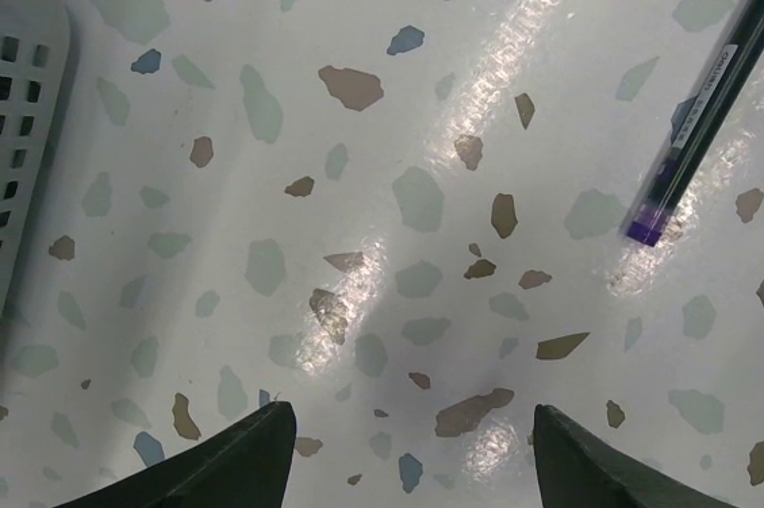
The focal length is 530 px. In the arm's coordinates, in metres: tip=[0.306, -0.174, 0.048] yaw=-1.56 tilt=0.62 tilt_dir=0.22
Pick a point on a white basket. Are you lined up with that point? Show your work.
White basket: at (30, 129)
Where the gripper would land, going straight down: (433, 372)
Error right in the image ≈ -0.121 m
Error up in the image ≈ 0.079 m
Image right, in the arm's axes = (cos(yaw), sin(yaw)) = (cos(-1.56), sin(-1.56)) = (0.011, -1.000)
Image up, in the arm's axes = (-sin(yaw), cos(yaw)) = (1.000, 0.011)
Move = error right × image right + error up × image up = -0.121 × (0.011, -1.000) + 0.079 × (1.000, 0.011) = (0.078, 0.122) m
Goal = tip + move = (0.306, -0.174) + (0.078, 0.122) = (0.384, -0.052) m
Length of the move = √(0.078² + 0.122²) = 0.145 m
Lined up (within 0.02 m)? 0.145 ≥ 0.02, so no
